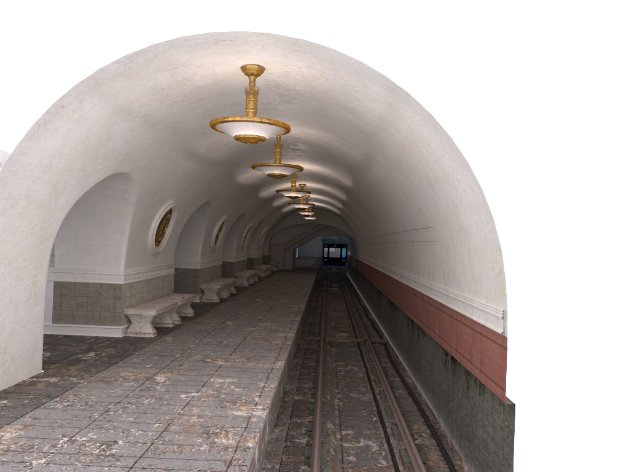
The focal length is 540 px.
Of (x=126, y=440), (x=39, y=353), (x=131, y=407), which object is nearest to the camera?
(x=126, y=440)

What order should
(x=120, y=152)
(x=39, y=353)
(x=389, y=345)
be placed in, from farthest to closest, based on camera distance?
(x=389, y=345)
(x=120, y=152)
(x=39, y=353)

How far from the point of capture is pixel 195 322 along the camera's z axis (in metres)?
12.1

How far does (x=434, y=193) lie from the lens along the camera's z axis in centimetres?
763

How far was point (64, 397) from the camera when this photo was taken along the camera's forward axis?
20.2ft

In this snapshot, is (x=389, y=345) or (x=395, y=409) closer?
(x=395, y=409)

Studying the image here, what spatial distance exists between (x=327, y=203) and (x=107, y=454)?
925 inches

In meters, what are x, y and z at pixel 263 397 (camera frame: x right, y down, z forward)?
(-0.61, 1.91, 6.44)

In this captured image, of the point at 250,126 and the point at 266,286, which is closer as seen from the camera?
the point at 250,126

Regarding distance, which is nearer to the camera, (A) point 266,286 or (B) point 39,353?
(B) point 39,353

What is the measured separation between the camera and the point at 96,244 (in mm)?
10002

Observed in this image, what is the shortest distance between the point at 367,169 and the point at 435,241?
3.05 metres

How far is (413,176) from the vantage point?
27.3 feet

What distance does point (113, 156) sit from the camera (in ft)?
25.6

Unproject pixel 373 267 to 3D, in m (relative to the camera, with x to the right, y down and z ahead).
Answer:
(2.35, 1.27, 21.79)

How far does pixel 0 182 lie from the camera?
18.9 ft

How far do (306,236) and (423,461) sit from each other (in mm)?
29274

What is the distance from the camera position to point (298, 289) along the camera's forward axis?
2159 centimetres

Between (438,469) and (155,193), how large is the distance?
6.87 meters

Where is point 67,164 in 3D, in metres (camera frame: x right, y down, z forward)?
(-3.09, -0.90, 6.83)

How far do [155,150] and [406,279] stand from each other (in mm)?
6395

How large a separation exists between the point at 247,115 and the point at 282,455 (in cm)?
450

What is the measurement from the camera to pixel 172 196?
11.4 meters
